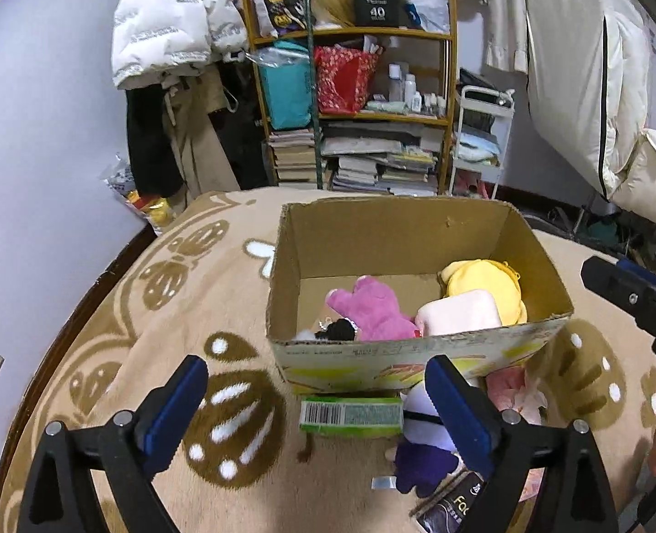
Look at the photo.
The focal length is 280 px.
[request] Which object has the greater depth, the open cardboard box at pixel column 412, row 237 or the point at column 241, row 515? Reply in plain English. Write skip for anything that's not in the picture.
[reply] The open cardboard box at pixel column 412, row 237.
[request] Where in the image do you see the wooden shelf, and how far from the camera (in cm)? Write skip for anything that's not in the picture.
[reply] column 389, row 117, 87 cm
[request] Is there a green carton in view? True or false?
[reply] True.
[request] So how far away from us is the magenta plush at pixel column 367, row 310 in this picture? Use cm. A rough figure will do. Reply in plain English. Write skip for anything that's not in the picture.
[reply] 25 cm.
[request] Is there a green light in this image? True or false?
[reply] False.
